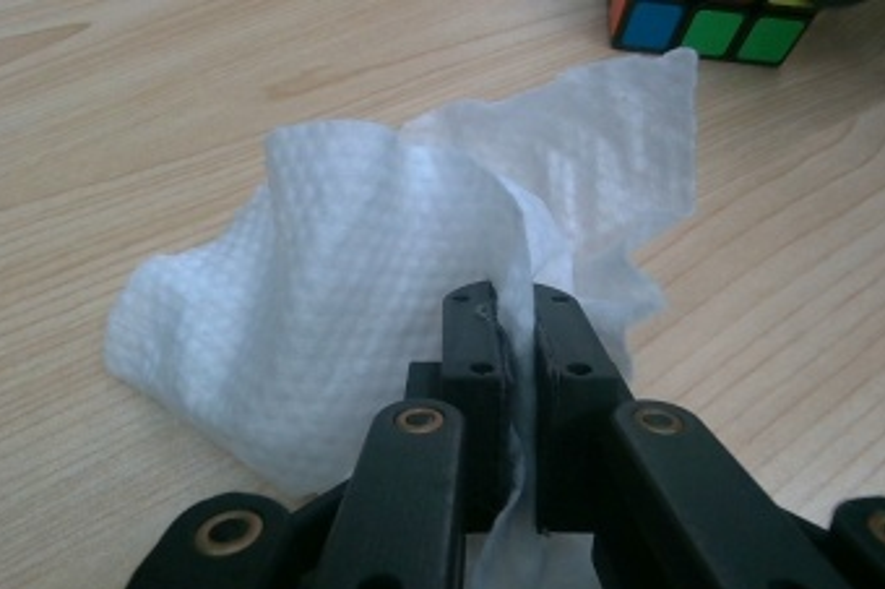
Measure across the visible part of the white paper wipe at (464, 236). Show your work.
True span ≈ 13.1 cm
Endpoints: (133, 385), (694, 134)
Span in pixels = √((694 - 133)² + (385 - 134)²) = 615 px
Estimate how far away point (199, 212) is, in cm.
14.3
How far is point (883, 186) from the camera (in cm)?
16.1
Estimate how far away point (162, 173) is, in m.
0.148
